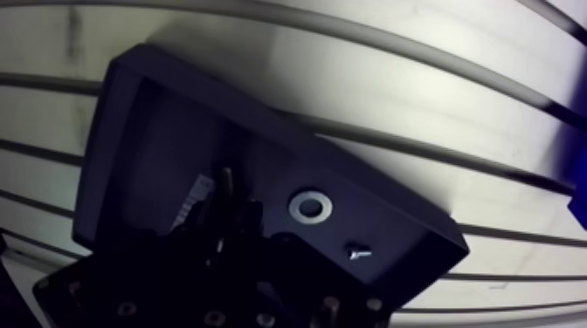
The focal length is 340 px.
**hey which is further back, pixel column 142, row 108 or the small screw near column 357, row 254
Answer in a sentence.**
Measured from the camera, the farther of pixel column 142, row 108 and the small screw near column 357, row 254 is the small screw near column 357, row 254.

